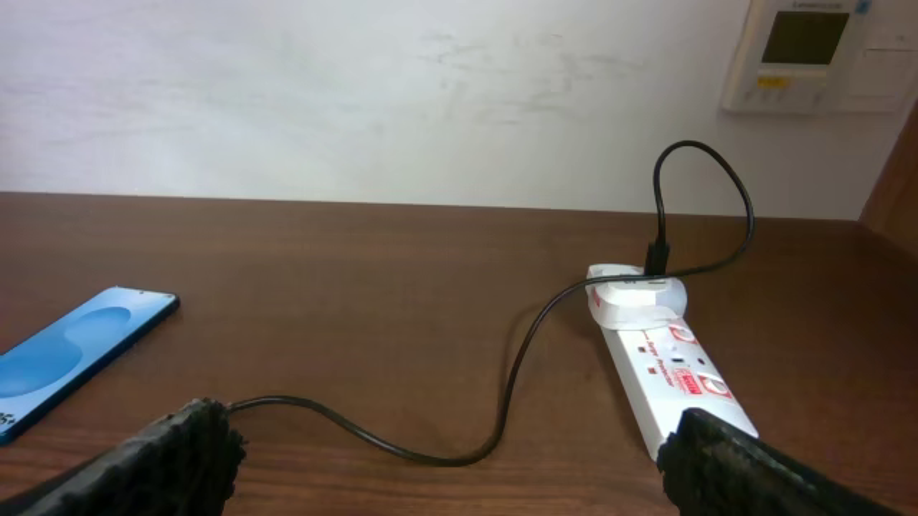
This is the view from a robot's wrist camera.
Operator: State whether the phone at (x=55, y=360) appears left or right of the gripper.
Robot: Confirmed: left.
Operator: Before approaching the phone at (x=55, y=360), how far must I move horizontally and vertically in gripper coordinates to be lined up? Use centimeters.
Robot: You'd move 29.0 centimeters left and 13.6 centimeters down.
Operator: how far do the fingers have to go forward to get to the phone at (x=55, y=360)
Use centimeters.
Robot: 19.8 centimeters forward.
